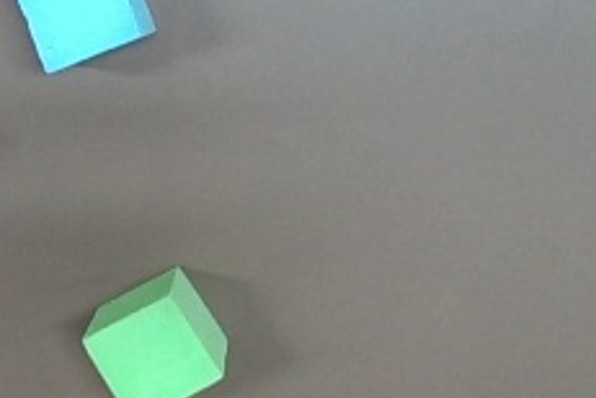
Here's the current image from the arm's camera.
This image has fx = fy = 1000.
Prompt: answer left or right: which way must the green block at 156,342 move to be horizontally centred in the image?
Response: right

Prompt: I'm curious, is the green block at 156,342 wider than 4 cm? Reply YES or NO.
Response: YES

